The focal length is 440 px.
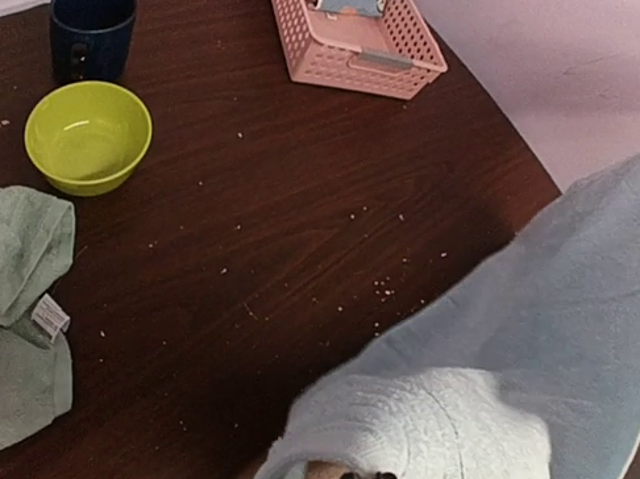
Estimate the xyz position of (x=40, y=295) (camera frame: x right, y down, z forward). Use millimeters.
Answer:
(-224, 41, 306)

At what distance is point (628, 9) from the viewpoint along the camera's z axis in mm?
544

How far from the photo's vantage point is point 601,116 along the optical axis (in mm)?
657

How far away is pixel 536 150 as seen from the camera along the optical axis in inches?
30.68

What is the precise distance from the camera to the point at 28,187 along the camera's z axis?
344 mm

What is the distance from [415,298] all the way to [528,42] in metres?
0.569

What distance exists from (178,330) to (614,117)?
751 millimetres

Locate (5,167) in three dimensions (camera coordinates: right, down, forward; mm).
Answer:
(-292, -69, 340)

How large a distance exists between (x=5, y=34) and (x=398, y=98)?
0.530 metres

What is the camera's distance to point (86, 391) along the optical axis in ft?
0.975

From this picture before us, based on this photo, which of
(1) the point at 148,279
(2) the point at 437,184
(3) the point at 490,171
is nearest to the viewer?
(1) the point at 148,279

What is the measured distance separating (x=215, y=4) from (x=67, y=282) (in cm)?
42.6

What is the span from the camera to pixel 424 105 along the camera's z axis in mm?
639

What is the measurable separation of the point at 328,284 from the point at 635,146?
0.612 meters

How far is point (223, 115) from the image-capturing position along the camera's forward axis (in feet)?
1.542

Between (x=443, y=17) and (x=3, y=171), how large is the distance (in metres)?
0.825

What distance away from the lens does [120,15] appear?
0.394m

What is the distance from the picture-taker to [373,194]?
0.509 metres

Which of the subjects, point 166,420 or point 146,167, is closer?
point 166,420

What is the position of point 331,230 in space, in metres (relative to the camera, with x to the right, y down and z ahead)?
(0.012, -0.009, 0.461)

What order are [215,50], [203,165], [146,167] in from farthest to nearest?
[215,50], [203,165], [146,167]

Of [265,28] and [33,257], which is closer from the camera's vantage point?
[33,257]

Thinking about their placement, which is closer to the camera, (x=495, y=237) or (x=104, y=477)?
(x=104, y=477)
